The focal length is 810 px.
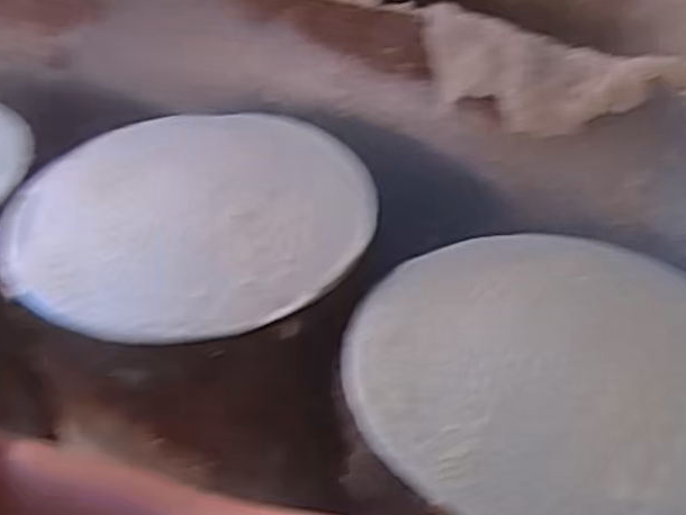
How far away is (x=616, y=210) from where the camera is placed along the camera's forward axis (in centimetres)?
94.2

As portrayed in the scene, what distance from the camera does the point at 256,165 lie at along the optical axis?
915 mm

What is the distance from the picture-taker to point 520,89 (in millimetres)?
904

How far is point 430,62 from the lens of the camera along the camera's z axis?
97.2 centimetres

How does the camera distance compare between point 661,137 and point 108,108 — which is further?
point 108,108

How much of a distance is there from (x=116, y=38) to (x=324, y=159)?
0.413 m

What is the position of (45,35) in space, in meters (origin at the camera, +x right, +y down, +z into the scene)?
(-0.425, -0.317, 1.150)

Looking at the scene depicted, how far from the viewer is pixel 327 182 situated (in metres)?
0.873

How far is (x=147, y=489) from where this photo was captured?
1.235 feet

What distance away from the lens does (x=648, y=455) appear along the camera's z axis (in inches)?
24.36

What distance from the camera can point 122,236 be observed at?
32.62 inches

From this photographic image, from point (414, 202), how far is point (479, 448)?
1.636 feet

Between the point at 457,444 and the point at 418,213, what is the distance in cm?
49.1

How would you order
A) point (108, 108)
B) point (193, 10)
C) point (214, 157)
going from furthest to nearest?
point (108, 108)
point (193, 10)
point (214, 157)

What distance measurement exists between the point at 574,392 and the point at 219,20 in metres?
0.676

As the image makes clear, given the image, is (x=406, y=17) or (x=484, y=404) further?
(x=406, y=17)

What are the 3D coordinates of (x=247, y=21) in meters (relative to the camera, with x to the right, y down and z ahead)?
(-0.124, -0.306, 1.051)

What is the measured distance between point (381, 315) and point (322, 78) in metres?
0.422

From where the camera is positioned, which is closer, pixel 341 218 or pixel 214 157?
pixel 341 218

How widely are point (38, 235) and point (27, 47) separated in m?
0.453

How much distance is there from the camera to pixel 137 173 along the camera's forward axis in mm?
913

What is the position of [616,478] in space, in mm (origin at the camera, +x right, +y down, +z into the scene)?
(205, 166, 607)

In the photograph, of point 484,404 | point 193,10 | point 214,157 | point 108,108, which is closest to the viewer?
point 484,404
